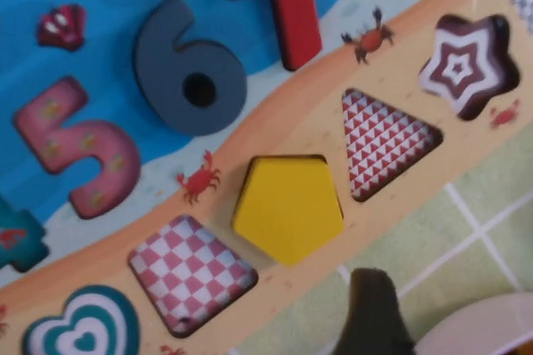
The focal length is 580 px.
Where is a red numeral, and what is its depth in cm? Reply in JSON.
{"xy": [59, 146], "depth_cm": 16.6}
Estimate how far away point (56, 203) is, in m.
0.170
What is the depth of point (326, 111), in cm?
17.8
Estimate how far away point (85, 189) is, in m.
0.170
